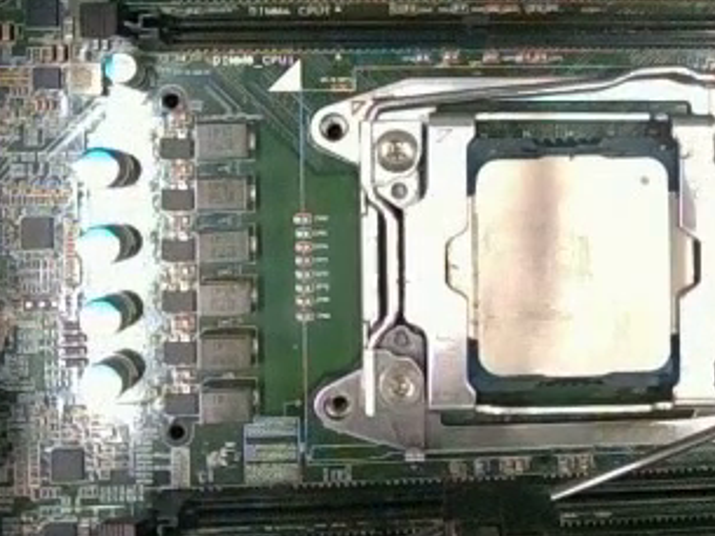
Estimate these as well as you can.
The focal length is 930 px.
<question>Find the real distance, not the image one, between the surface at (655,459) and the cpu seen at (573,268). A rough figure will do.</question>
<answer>approx. 5 cm</answer>
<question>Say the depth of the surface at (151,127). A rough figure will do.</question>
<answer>approx. 19 cm</answer>
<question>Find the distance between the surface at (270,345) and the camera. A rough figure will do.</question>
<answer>approx. 19 cm</answer>
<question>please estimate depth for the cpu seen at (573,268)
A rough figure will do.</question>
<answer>approx. 18 cm</answer>
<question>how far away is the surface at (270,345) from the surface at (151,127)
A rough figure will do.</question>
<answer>approx. 5 cm</answer>
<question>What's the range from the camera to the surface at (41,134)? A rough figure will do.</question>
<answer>approx. 19 cm</answer>
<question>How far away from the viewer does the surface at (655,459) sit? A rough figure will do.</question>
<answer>approx. 19 cm</answer>
